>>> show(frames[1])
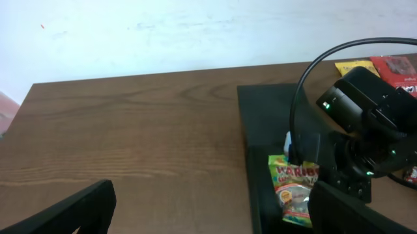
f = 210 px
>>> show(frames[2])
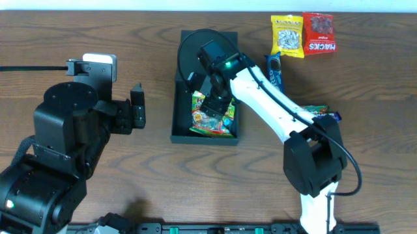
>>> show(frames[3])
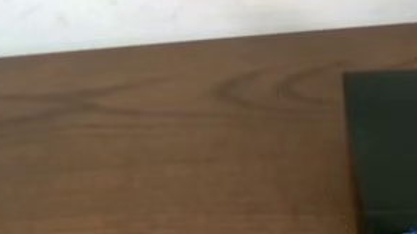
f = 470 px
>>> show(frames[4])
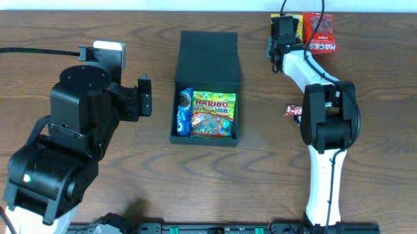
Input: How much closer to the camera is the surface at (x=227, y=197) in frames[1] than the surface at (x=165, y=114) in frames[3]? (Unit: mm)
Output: 156mm
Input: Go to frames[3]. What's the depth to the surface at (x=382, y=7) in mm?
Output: 658mm
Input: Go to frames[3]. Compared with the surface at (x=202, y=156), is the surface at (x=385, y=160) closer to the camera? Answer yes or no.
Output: yes
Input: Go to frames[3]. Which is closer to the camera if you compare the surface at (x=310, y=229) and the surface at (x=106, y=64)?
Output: the surface at (x=310, y=229)
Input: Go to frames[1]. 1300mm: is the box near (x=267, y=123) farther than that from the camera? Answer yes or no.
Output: no
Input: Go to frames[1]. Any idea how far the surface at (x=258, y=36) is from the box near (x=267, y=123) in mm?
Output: 291mm
